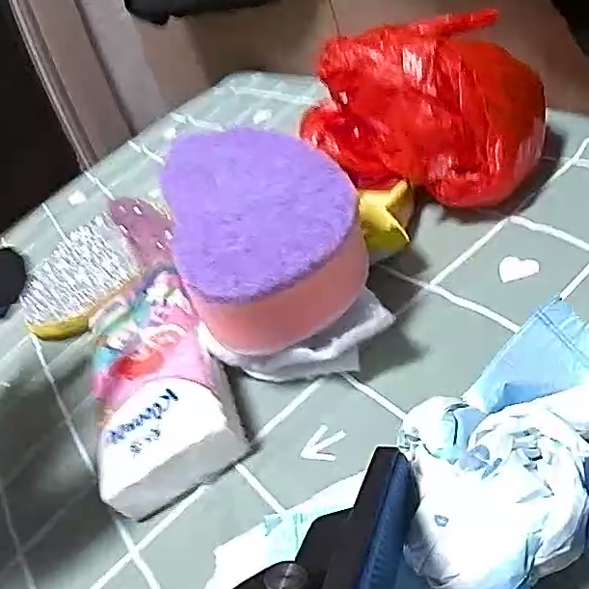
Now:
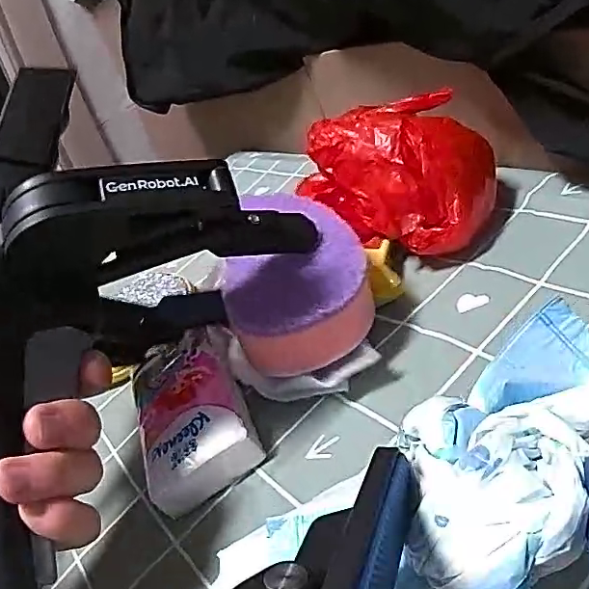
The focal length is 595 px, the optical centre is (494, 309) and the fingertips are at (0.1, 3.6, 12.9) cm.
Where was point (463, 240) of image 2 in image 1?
[504, 192]
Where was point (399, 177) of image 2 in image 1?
[429, 110]
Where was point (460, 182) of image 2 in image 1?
[505, 122]
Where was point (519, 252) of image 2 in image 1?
[572, 212]
